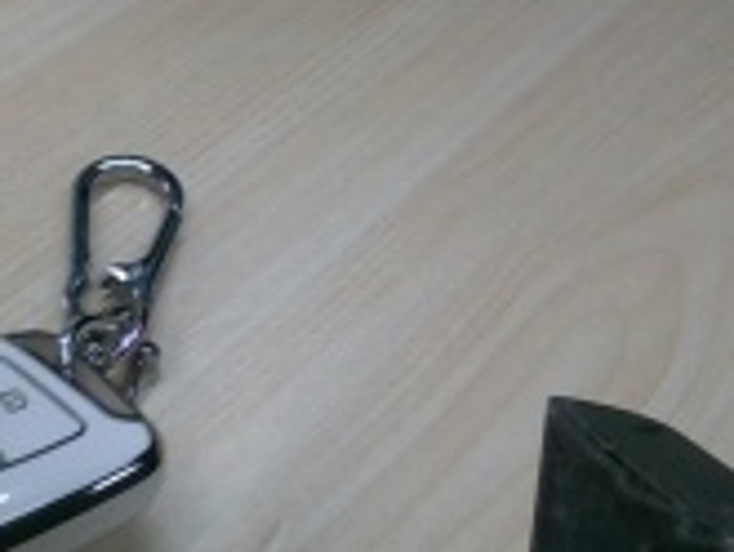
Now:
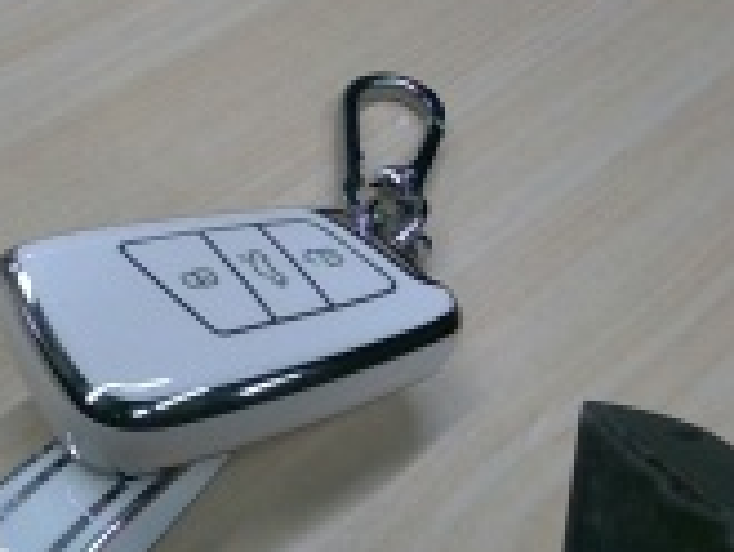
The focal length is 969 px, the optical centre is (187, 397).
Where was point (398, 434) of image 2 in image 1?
out of view
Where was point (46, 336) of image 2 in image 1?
out of view
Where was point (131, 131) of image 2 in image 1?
out of view
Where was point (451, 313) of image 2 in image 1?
[150, 450]
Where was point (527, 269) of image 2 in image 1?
[267, 365]
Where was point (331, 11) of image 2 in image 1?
[75, 83]
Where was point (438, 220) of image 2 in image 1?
[173, 318]
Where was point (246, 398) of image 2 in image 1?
out of view
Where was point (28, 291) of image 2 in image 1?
out of view
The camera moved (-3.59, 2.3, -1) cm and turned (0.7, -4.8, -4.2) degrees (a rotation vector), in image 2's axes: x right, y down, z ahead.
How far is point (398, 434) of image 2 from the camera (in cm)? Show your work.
In image 1: out of view, so can't triangulate
Estimated depth ≈ 16.7 cm
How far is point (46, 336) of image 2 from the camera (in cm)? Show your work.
In image 1: out of view, so can't triangulate
Estimated depth ≈ 13.3 cm
